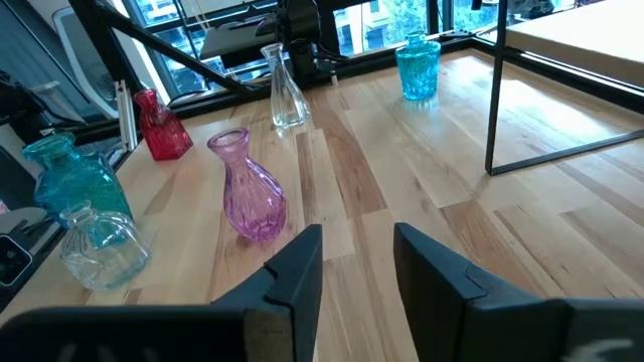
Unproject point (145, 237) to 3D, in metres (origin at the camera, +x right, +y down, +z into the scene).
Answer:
(-0.216, 0.067, 0.383)

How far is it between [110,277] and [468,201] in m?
0.359

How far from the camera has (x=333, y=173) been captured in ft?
1.350

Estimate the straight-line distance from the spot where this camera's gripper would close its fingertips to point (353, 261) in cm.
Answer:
18.7

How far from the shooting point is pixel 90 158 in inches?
13.78

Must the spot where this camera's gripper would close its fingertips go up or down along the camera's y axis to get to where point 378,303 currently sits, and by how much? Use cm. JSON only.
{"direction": "down", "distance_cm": 7.5}

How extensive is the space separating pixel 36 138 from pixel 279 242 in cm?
72.3

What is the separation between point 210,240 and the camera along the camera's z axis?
1.158 feet

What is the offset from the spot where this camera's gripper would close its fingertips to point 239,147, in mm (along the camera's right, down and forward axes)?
(-87, -48, 173)

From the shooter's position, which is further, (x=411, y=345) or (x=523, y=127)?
(x=523, y=127)

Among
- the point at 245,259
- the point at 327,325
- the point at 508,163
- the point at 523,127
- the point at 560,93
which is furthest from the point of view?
the point at 560,93

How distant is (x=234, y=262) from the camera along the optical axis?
0.318 m

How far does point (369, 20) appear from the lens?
3.107 m

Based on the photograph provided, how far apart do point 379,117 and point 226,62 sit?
0.696 meters

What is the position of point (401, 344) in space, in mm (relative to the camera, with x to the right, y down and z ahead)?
(50, 111, 220)

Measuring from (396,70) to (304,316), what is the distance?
691mm

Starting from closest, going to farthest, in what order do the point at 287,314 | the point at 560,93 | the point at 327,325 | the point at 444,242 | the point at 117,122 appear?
the point at 287,314, the point at 327,325, the point at 444,242, the point at 560,93, the point at 117,122

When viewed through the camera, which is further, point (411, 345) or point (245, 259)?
point (245, 259)

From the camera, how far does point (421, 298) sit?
0.261 feet

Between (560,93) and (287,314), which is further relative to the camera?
(560,93)

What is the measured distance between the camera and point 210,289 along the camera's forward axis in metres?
0.296

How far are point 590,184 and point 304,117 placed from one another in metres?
0.412

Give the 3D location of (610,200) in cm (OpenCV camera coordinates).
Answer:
(24.8, 1.7, 28.4)

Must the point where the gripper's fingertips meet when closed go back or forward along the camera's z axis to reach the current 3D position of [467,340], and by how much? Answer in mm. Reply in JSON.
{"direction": "back", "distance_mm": 50}

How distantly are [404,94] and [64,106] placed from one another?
7.790ft

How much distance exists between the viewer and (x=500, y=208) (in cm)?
30.4

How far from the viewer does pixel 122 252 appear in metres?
0.321
